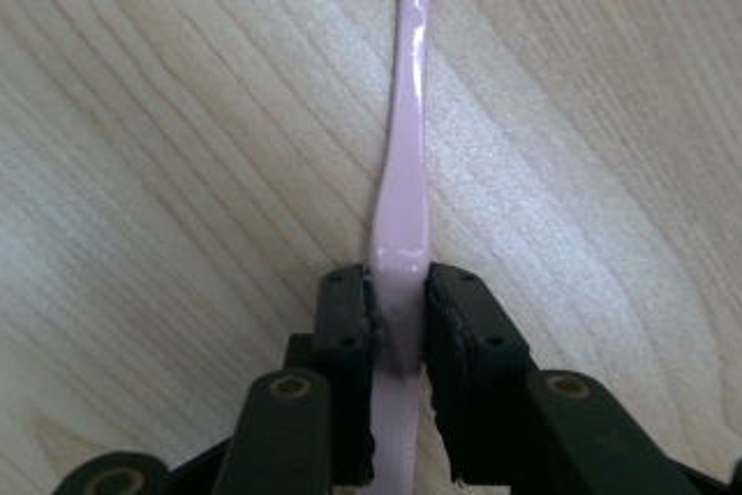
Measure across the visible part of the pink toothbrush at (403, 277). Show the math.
Actual size ≈ 1.0 cm
Edge pixels: (368, 276), (425, 279)
Size in the image = √((425 - 368)² + (279 - 276)²) = 57 px
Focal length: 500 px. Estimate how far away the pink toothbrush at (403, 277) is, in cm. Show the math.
Distance from the camera = focal length × actual size / size in the image = 500 × 1.0 / 57 = 8.8 cm
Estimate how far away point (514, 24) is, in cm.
10.3
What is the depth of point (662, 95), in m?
0.106
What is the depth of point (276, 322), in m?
0.113
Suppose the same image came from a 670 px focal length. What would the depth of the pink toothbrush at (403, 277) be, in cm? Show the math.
Distance from the camera = focal length × actual size / size in the image = 670 × 1.0 / 57 = 11.8 cm
